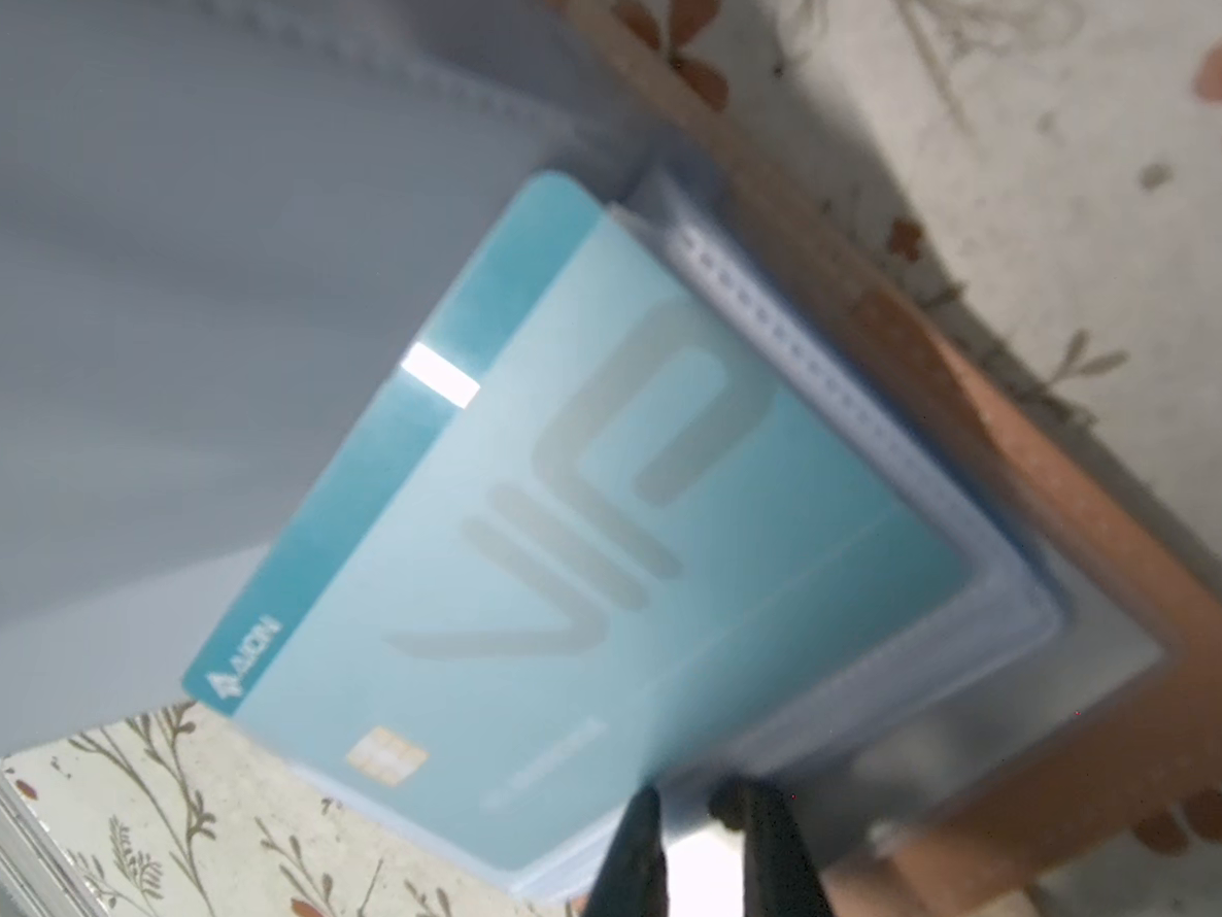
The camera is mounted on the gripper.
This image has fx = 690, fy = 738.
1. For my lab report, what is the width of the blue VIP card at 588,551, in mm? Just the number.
54
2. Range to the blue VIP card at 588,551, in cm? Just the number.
7.4
